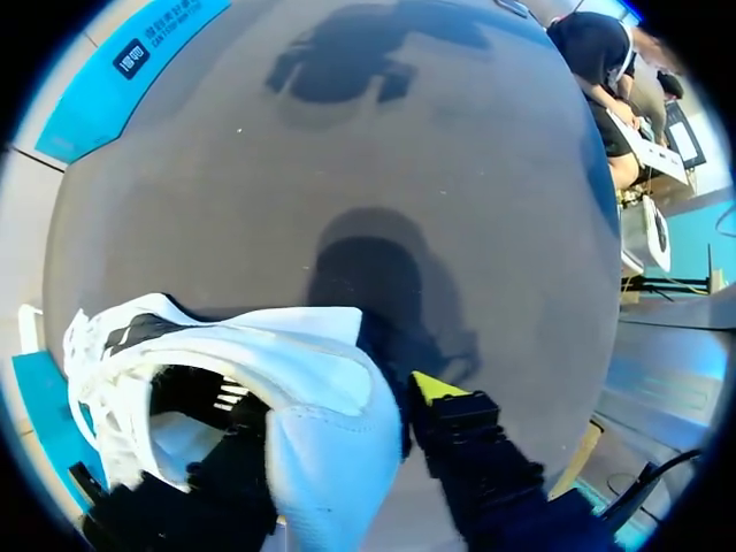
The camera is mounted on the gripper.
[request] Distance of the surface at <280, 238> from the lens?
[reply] 149 millimetres
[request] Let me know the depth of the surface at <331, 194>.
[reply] 151 millimetres
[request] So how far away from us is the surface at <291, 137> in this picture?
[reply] 152 millimetres
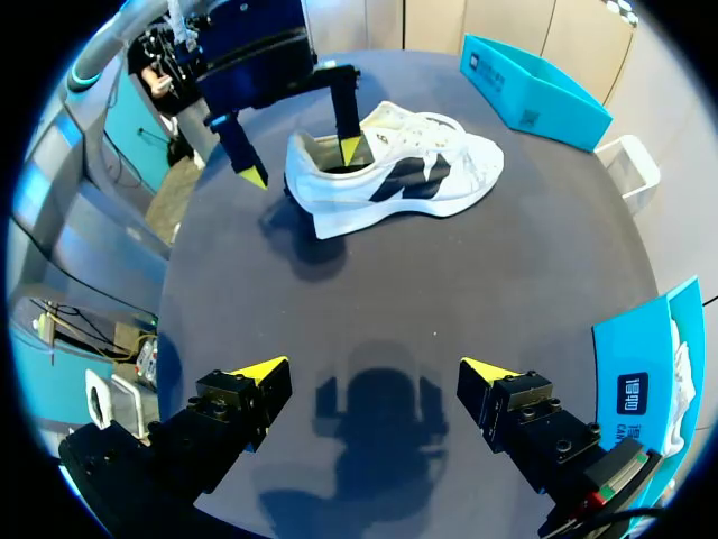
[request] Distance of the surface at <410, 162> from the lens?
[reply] 215 millimetres
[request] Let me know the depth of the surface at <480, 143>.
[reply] 258 millimetres
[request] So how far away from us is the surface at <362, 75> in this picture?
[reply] 464 millimetres
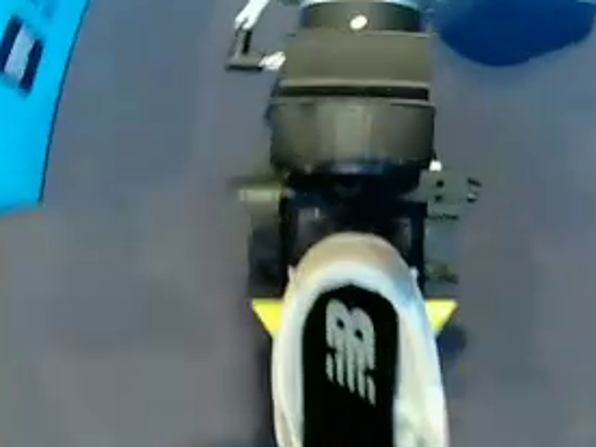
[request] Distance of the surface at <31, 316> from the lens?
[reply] 340 millimetres
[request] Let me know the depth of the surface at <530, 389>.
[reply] 277 millimetres
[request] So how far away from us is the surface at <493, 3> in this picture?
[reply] 344 millimetres
